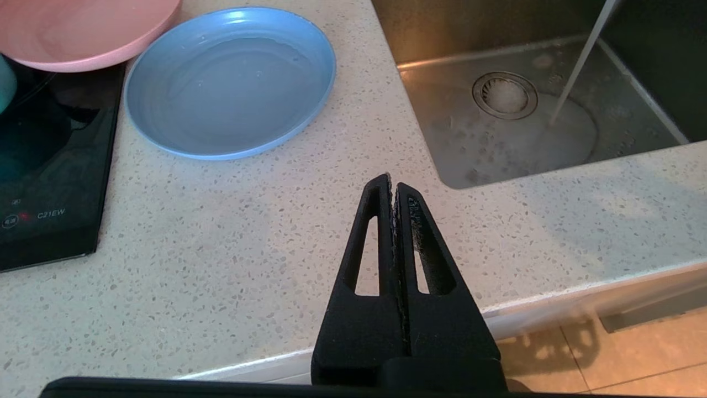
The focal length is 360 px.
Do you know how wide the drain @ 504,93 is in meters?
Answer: approx. 0.108 metres
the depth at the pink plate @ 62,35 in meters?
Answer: approx. 0.404 metres
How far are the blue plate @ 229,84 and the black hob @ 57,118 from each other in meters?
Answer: approx. 0.176 metres
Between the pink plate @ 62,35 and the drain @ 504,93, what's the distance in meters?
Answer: approx. 0.630 metres
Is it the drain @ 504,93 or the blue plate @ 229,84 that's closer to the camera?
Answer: the blue plate
